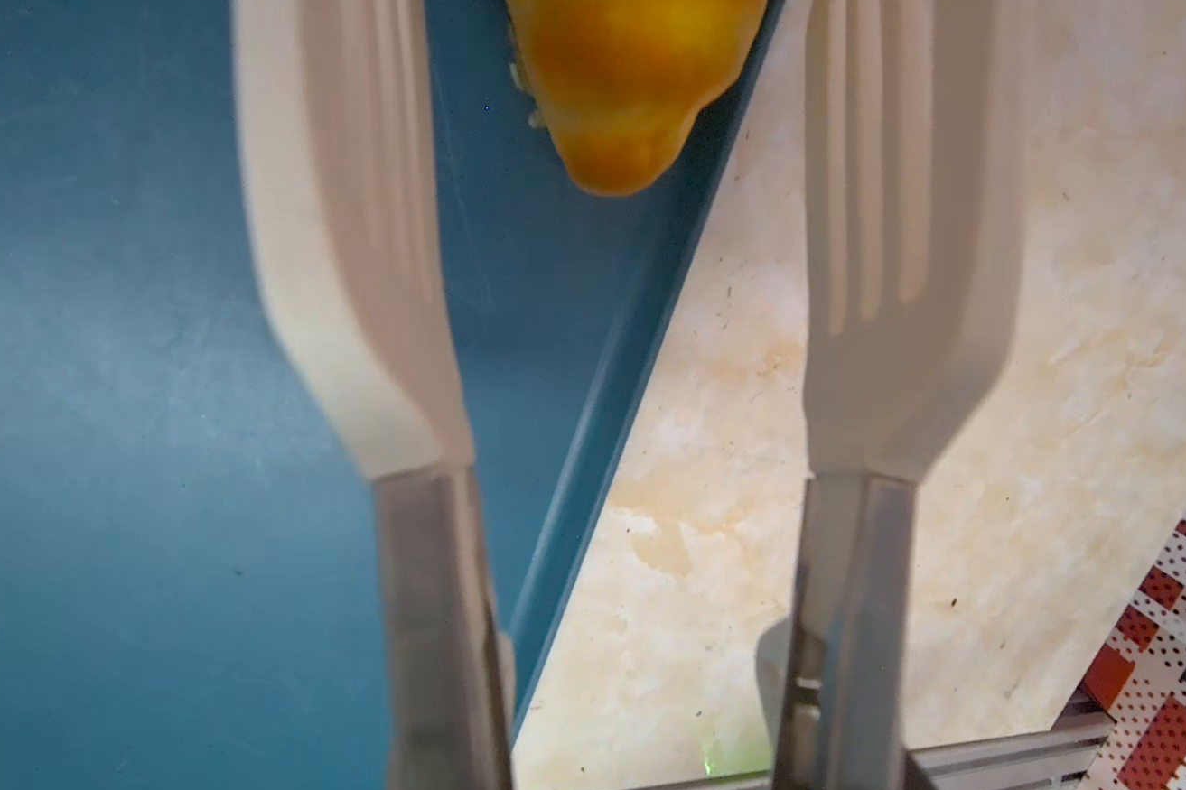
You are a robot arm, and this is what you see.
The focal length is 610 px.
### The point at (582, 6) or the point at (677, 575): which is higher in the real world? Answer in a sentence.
It's the point at (582, 6).

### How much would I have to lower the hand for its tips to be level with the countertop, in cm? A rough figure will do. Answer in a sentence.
I'd estimate 9 cm.

